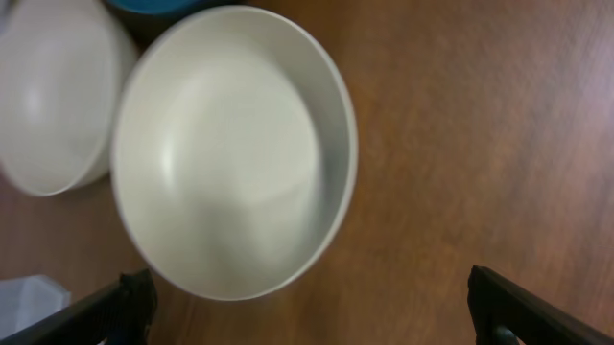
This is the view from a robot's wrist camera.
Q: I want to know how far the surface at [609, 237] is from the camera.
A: About 17.4 centimeters
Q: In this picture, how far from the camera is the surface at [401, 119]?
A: About 21.6 centimeters
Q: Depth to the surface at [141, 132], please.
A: About 25.5 centimeters
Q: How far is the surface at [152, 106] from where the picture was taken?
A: About 25.4 centimeters
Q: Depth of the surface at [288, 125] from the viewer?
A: About 24.7 centimeters
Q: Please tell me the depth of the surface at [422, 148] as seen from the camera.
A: About 21.1 centimeters
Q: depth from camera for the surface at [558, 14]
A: About 18.4 centimeters
